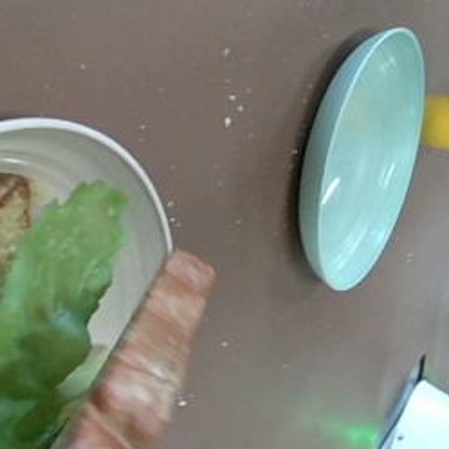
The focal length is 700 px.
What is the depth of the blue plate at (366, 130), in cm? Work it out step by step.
True span ≈ 18.8 cm
Opposite edges: (328, 283), (391, 30)
Span in pixels = √((391 - 328)² + (283 - 30)²) = 261 px
Distance from the camera = focal length · true span / span in pixels = 700 · 18.8 / 261 = 50.4 cm
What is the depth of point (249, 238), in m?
0.444
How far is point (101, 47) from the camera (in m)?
0.285
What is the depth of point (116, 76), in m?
0.297
